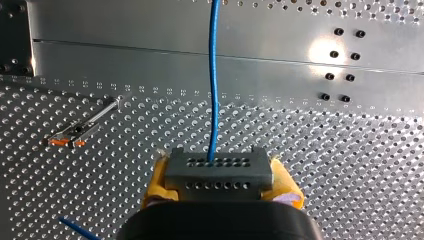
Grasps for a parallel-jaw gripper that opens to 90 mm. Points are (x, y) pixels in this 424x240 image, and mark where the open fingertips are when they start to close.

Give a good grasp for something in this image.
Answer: [[50, 128], [99, 135]]

